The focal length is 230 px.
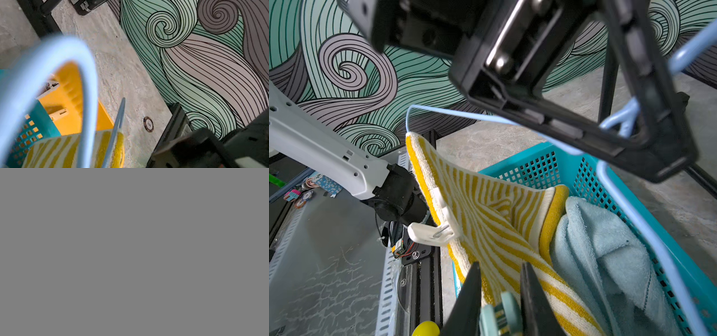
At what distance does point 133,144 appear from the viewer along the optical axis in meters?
0.609

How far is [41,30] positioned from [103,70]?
198mm

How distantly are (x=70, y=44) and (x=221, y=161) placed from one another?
122 millimetres

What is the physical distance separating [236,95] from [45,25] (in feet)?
1.934

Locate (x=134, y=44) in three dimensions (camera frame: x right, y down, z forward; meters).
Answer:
(-0.008, -0.126, 0.827)

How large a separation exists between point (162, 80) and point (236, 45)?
234mm

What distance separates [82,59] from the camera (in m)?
0.071

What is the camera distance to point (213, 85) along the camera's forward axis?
800 mm

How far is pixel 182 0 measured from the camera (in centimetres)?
71.7

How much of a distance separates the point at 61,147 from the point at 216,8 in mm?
583

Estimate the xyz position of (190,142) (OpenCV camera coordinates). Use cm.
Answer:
(3.1, 3.3, 15.8)

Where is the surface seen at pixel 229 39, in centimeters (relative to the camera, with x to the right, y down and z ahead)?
(24.3, -11.5, 72.5)

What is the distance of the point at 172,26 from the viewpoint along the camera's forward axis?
29.87 inches

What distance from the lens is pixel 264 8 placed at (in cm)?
66.4

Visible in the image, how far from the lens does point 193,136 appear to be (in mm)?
160

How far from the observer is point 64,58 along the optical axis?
6.2cm

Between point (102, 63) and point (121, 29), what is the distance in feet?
0.565

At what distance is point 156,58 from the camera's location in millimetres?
823
